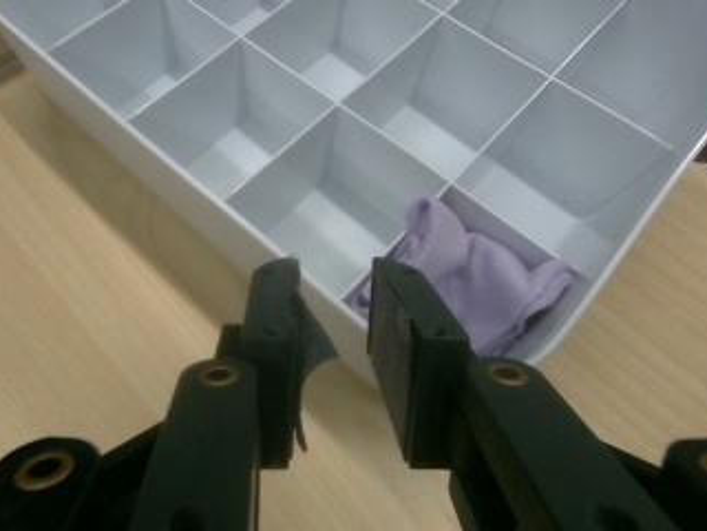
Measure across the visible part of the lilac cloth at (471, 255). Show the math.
Physical size ≈ 6.3 cm
Edge pixels: (420, 201), (533, 320)
Apparent size = √((533 − 420)² + (320 − 201)²) = 164 px
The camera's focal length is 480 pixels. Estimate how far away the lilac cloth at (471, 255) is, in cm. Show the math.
Distance = focal length × physical size ÷ apparent size = 480 × 6.3 ÷ 164 = 18.4 cm
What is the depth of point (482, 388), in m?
0.07
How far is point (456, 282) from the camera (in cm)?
19.3
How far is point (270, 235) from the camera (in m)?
0.25
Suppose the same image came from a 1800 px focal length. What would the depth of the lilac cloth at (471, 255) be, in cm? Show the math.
Distance = focal length × physical size ÷ apparent size = 1800 × 6.3 ÷ 164 = 69.1 cm
